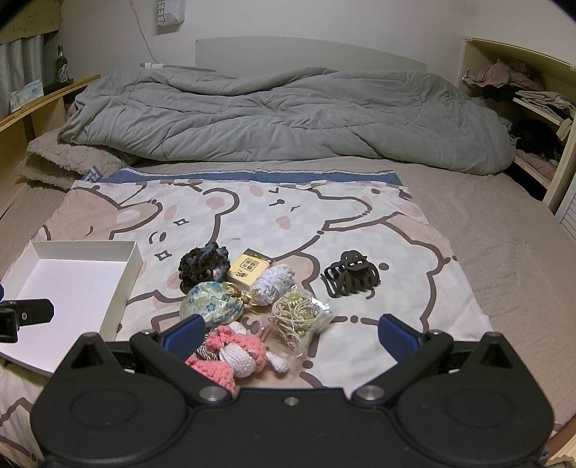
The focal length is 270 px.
Tell me: the spot at x=399, y=58 or the spot at x=215, y=161, which is nearer the camera? Of the spot at x=215, y=161 and the spot at x=399, y=58, the one nearer the lens is the spot at x=215, y=161.
Of the two, the spot at x=81, y=266 and the spot at x=287, y=66, which one is farther back? Of the spot at x=81, y=266 and the spot at x=287, y=66, the more remote from the camera is the spot at x=287, y=66.
Between the spot at x=417, y=263 and the spot at x=378, y=172, what's closest to the camera? Of the spot at x=417, y=263 and the spot at x=378, y=172, the shallower in depth is the spot at x=417, y=263.
Find the depth of the spot at x=125, y=293. The scene depth at the spot at x=125, y=293 is 36.7 cm.
Estimate the real-world distance between the spot at x=417, y=263 and the spot at x=215, y=161. The spot at x=417, y=263 and the spot at x=215, y=161 sit about 65.0 cm from each other.
How far would I have to move to get from the spot at x=399, y=58 to the spot at x=125, y=293 in a straight line? Measured point to point, the spot at x=399, y=58 and the spot at x=125, y=293 are 146.1 cm apart.
